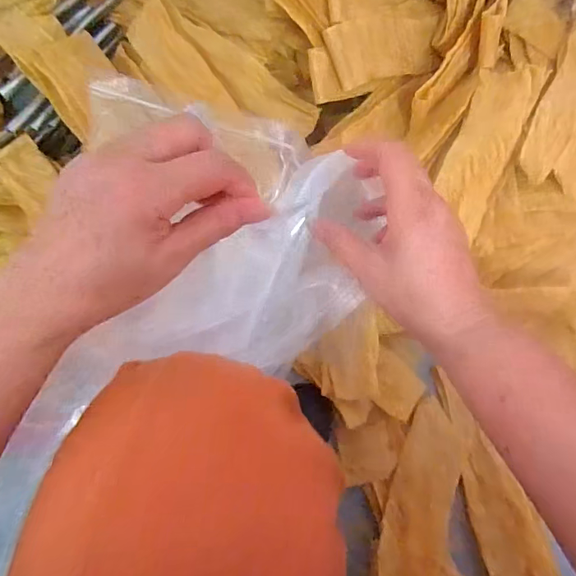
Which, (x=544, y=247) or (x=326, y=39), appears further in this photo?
(x=544, y=247)

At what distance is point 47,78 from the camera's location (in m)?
0.60

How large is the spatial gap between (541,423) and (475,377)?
38 mm

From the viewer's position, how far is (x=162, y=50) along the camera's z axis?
2.074 ft

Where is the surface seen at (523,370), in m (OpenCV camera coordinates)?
(0.130, 0.045, 0.251)

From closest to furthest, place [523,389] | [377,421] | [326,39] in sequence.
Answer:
[523,389] → [326,39] → [377,421]

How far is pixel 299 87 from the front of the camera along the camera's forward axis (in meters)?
0.69

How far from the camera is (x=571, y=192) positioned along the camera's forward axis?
2.112 ft

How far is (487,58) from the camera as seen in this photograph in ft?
2.10

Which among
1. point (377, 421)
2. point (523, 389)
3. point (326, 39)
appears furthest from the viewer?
point (377, 421)

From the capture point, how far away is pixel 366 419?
63.7 cm

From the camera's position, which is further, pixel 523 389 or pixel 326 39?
pixel 326 39

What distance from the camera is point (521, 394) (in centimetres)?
24.4

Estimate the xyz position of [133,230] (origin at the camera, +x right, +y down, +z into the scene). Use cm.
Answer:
(-7.1, -2.8, 21.3)

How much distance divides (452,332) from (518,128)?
0.48 metres

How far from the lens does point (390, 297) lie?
0.28 metres

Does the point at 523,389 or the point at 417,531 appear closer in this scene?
the point at 523,389

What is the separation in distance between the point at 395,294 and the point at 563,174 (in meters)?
0.52

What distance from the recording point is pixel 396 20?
63.5 cm

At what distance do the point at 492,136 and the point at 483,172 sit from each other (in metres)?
0.06

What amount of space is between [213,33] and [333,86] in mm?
190

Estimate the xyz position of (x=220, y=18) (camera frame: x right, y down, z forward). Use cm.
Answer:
(-10.0, -40.5, 65.1)

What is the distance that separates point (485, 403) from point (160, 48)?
2.058 feet
